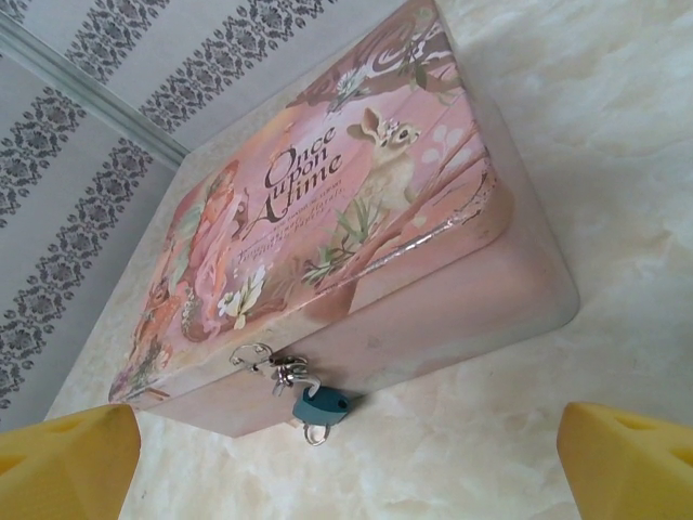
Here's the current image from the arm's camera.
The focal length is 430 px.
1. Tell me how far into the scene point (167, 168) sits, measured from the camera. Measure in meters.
0.859
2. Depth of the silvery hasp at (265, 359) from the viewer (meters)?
0.185
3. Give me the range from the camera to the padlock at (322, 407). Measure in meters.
0.212
